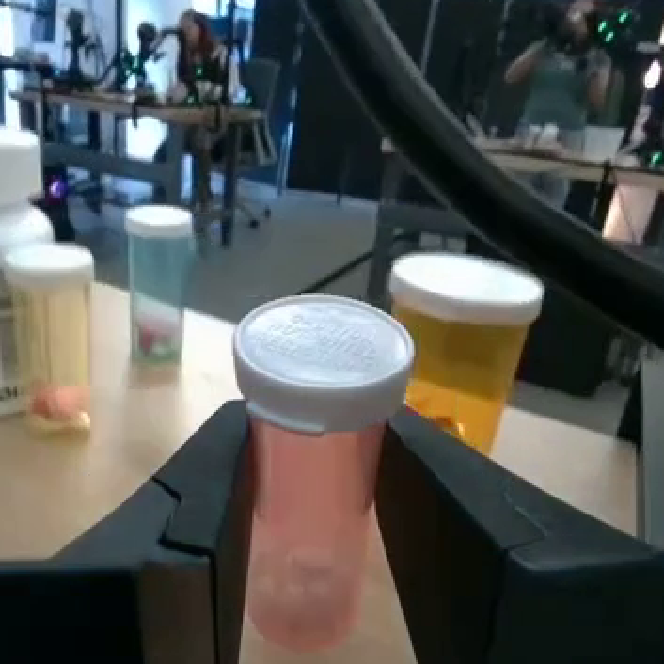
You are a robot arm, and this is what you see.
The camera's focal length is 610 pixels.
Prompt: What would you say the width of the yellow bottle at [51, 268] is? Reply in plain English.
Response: The width across the yellow bottle at [51, 268] works out to 2.2 centimeters.

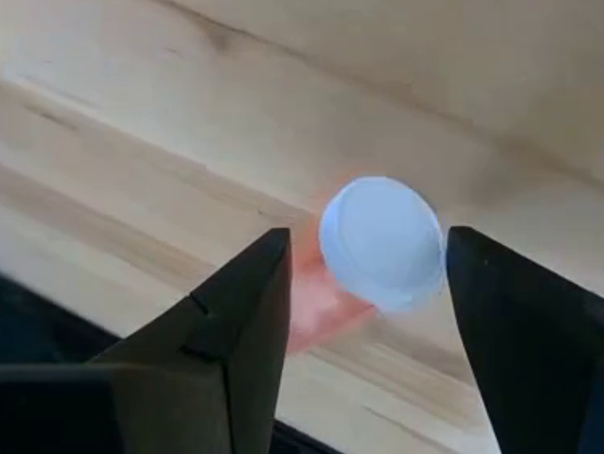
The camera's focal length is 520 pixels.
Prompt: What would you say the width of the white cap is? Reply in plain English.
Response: The width across the white cap works out to 2.9 centimeters.

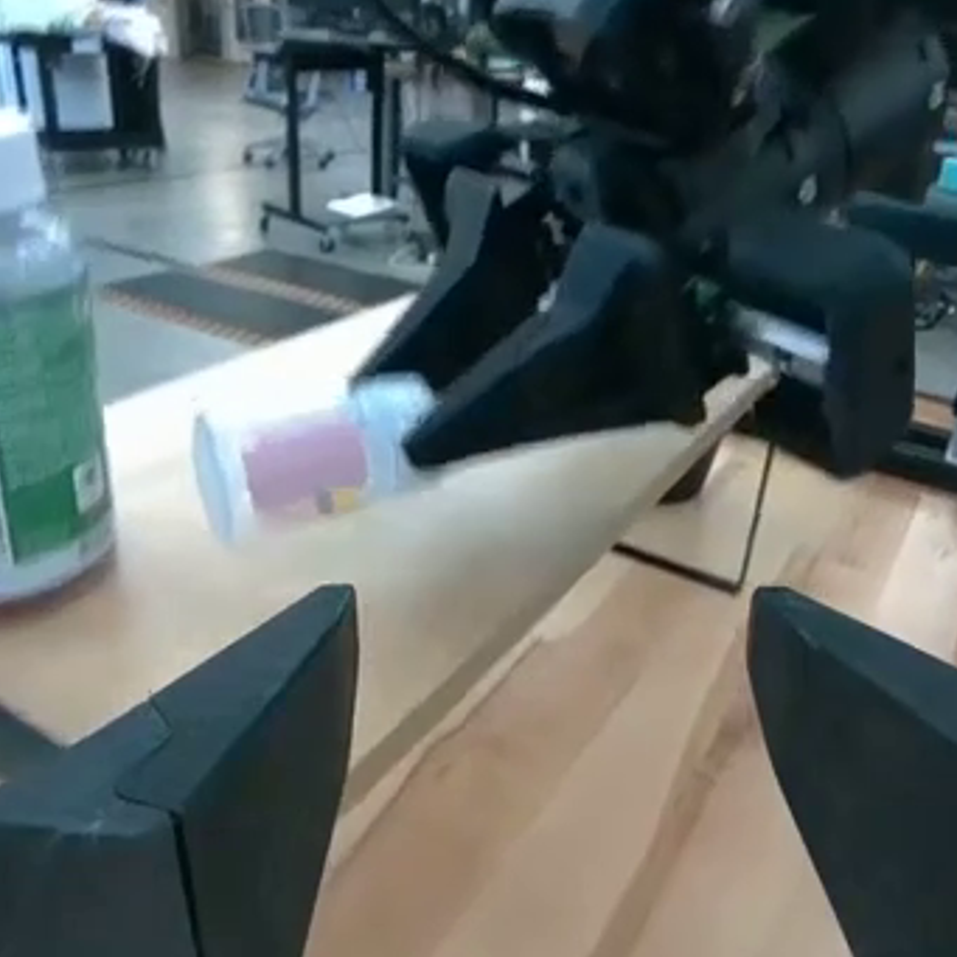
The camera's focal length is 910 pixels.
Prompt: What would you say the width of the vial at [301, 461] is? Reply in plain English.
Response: The width across the vial at [301, 461] works out to 2.9 centimeters.

